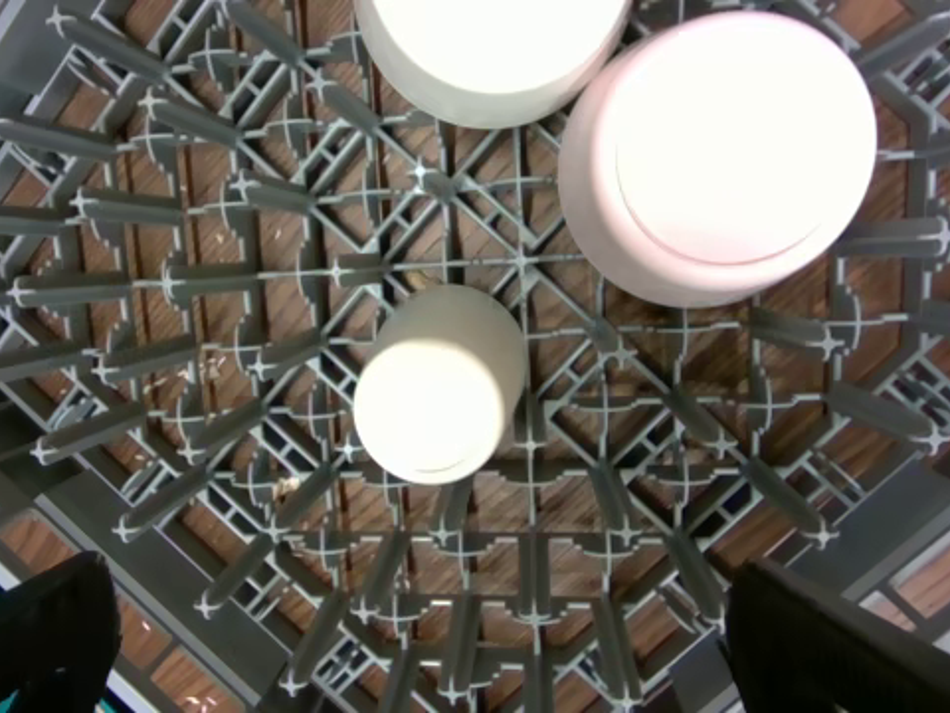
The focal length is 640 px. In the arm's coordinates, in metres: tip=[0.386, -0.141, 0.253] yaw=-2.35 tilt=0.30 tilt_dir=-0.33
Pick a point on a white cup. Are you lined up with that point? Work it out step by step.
White cup: pixel (723, 141)
Spot straight below the gripper: (474, 390)
Offset right in the picture ≈ 0.085 m
Offset up in the picture ≈ 0.089 m
Picture right, in the arm's axes = (cos(yaw), sin(yaw)) = (cos(-2.35), sin(-2.35)) = (-0.703, -0.711)
Picture up, in the arm's axes = (-sin(yaw), cos(yaw)) = (0.711, -0.703)
Move = offset right * picture right + offset up * picture up = 0.085 * (-0.703, -0.711) + 0.089 * (0.711, -0.703) = (0.004, -0.123) m
Target = tip + move = (0.386, -0.141) + (0.004, -0.123) = (0.390, -0.264) m
Distance to move = sqrt(0.004^2 + (-0.123)^2) = 0.123 m
Lined up (within 0.02 m)? 0.123 >= 0.02, so no
